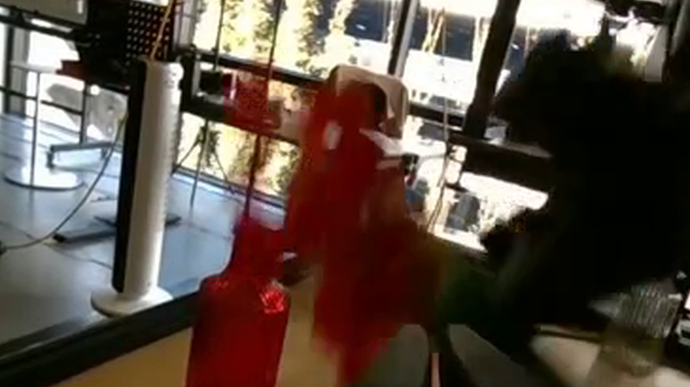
Is the spot at (33, 50) nearer to the point the photo was taken from than the spot at (140, 165)? (Y/N) N
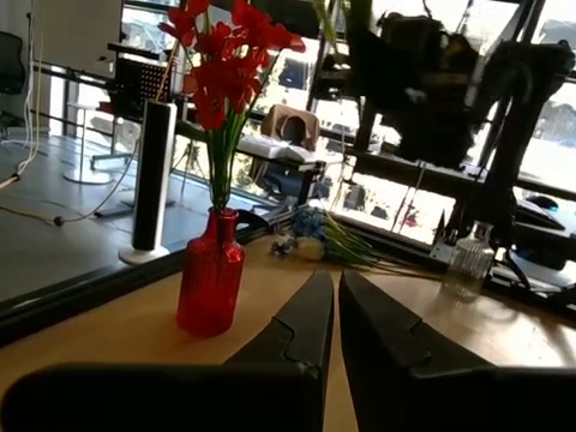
Is the spot at (408, 258) nearer to the point the photo was taken from than the spot at (47, 211)? (Y/N) Y
